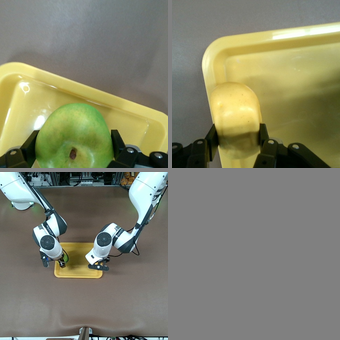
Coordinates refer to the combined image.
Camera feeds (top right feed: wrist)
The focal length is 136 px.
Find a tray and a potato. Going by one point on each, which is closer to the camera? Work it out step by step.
Tray: at (292, 84), depth ~ 21.2 cm
Potato: at (235, 112), depth ~ 13.3 cm
Comparison: 13.3 < 21.2
Closer to the camera: potato
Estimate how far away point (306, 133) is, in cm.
22.8
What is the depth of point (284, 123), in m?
0.22
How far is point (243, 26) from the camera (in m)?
0.19
